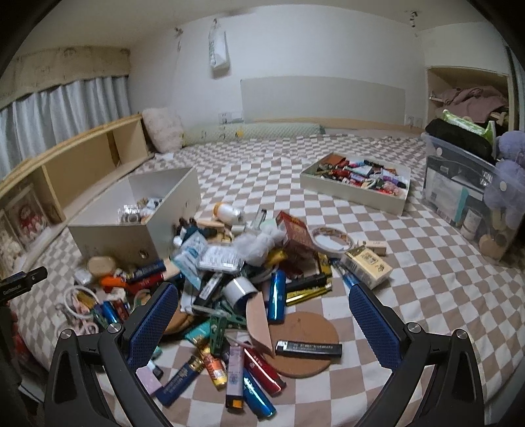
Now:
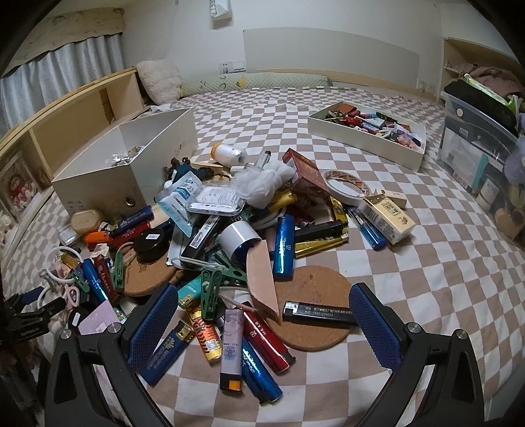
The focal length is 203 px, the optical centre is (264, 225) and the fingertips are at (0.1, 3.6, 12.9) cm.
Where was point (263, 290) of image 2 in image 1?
[260, 331]
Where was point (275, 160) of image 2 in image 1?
[270, 221]
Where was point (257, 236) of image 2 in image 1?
[254, 289]
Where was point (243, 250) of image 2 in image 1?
[243, 301]
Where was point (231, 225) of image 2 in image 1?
[233, 280]
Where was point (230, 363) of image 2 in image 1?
[234, 386]
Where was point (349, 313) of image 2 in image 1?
[330, 347]
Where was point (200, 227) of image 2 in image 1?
[208, 281]
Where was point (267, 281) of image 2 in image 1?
[263, 325]
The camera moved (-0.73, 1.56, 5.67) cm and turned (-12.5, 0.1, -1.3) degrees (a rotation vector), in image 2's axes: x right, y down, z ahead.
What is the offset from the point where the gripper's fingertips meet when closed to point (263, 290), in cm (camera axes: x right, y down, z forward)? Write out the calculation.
Same point in image 1: (260, 331)
Lens distortion: too large to triangulate
Depth by eye ~ 19.0 cm
Right of the camera ~ -0.1 cm
Down from the camera ~ 6.3 cm
Offset = (right, down, depth) - fingertips = (-0.1, 6.3, 19.0) - (0.1, 3.6, 12.9) = (-0.2, 2.7, 6.1) cm
If I closed now, would that point be between the fingertips? no
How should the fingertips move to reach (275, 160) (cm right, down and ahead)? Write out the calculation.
Same point in image 1: (270, 221)
Lens distortion: too large to triangulate
Depth by eye ~ 25.9 cm
Right of the camera ~ 1.5 cm
Down from the camera ~ -8.6 cm
Offset = (right, down, depth) - fingertips = (1.5, -8.6, 25.9) - (0.1, 3.6, 12.9) = (1.4, -12.2, 13.0) cm
If I closed now, would that point be between the fingertips? no
